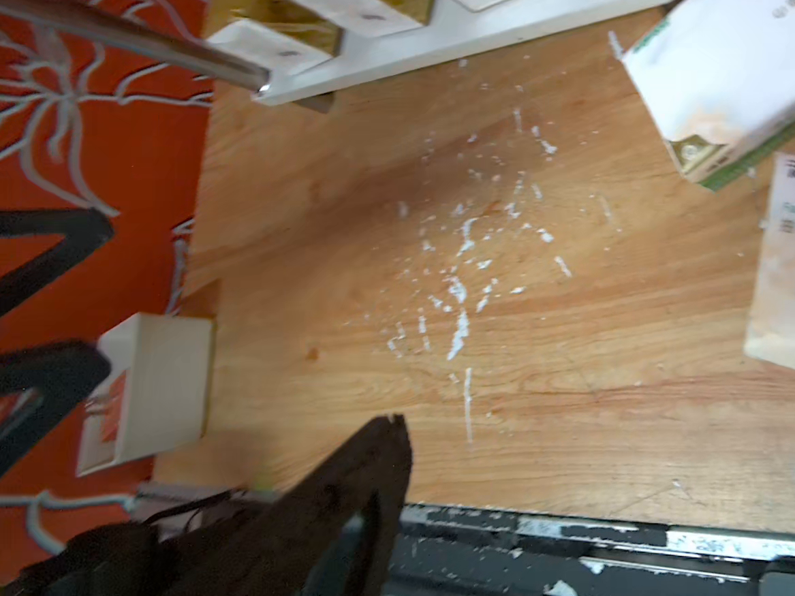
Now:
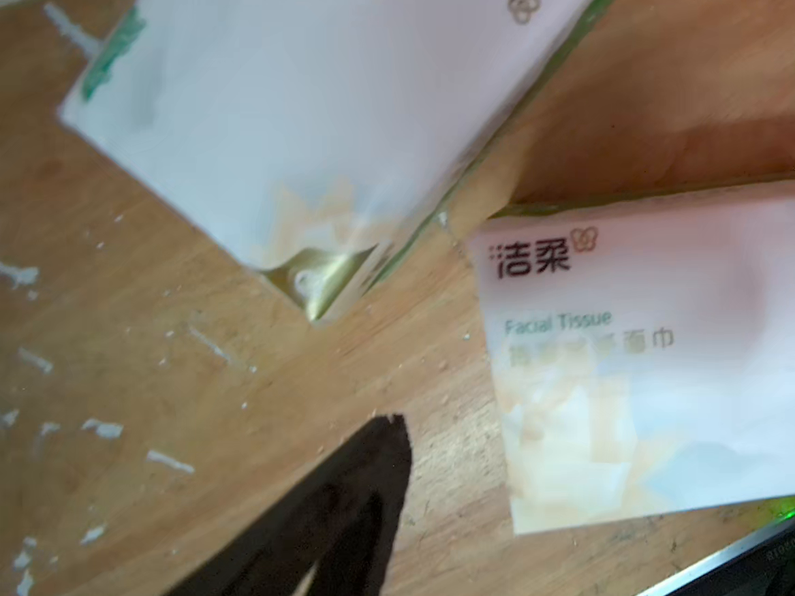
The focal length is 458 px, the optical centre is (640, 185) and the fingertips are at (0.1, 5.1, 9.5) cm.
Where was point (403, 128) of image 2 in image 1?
[763, 84]
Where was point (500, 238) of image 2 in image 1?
out of view
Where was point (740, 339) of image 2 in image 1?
out of view
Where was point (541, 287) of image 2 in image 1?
out of view
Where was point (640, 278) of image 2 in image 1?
out of view
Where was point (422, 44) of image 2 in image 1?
[788, 43]
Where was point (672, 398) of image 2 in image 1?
out of view
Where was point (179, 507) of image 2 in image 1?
[555, 294]
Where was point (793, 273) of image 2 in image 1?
out of view
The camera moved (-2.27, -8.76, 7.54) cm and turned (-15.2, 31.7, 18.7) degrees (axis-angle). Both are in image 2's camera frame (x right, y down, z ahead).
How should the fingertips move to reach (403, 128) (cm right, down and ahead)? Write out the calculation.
In image 1: (763, 84)
Lens distortion: small
Corrected for the turn = (763, 84) rotated by (15.2, -31.7, -18.7) degrees = (437, -56)
Disparity in y = -56 − 128 = -184 px
Pixels from centre = -56 − 185 = -241 px
Depth = (focal length × move down − pixels from centre × move ahead) ÷ disparity = (458 × (-8.76) − (-241) × 7.54) ÷ (-184) = (-4012.08 − (-1817.14)) ÷ (-184) = -2194.94 ÷ (-184) = 11.9 cm
Right of the camera = (x − centre x) × depth ÷ focal length = (403 − 640) × 11.9 ÷ 458 = -6.2 cm
Down from the camera = (y − centre y) × depth ÷ focal length = (128 − 185) × 11.9 ÷ 458 = -1.5 cm
Offset = (right, down, depth) − fingertips = (-6.2, -1.5, 11.9) − (0.1, 5.1, 9.5) = (-6.3, -6.6, 2.4) cm
Between the fingers? no
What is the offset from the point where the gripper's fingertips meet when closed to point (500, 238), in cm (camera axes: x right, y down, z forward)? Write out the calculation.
In image 1: out of view, so can't triangulate
Estimated depth ≈ 13.3 cm
Right of the camera = (x − centre x) × depth ÷ focal length = (500 − 640) × 13.3 ÷ 458 = -4.1 cm
Down from the camera = (y − centre y) × depth ÷ focal length = (238 − 185) × 13.3 ÷ 458 = 1.5 cm
Offset = (right, down, depth) − fingertips = (-4.1, 1.5, 13.3) − (0.1, 5.1, 9.5) = (-4.2, -3.6, 3.8) cm
Between the fingers? no
